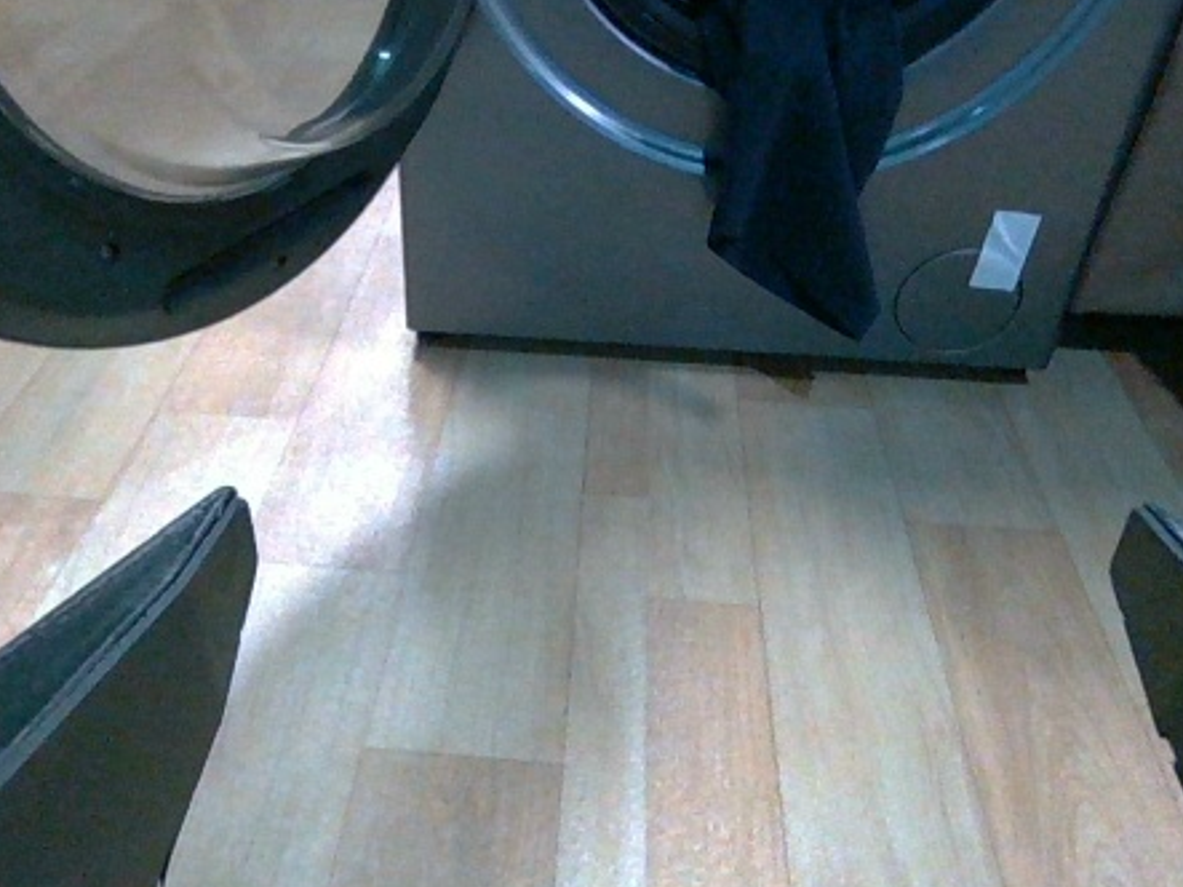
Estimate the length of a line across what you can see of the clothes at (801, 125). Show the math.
Physical size ≈ 13.8 cm
Edge pixels: (721, 115), (888, 137)
Size in pixels = √((888 - 721)² + (137 - 115)²) = 168 px
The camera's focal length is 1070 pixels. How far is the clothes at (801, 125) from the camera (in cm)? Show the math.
Depth = focal length · physical size / size in pixels = 1070 · 13.8 / 168 = 87.9 cm
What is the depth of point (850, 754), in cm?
70.1
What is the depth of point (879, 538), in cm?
87.4
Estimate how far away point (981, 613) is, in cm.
81.3
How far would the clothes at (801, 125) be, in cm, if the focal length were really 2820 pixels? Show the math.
Depth = focal length · physical size / size in pixels = 2820 · 13.8 / 168 = 231.6 cm
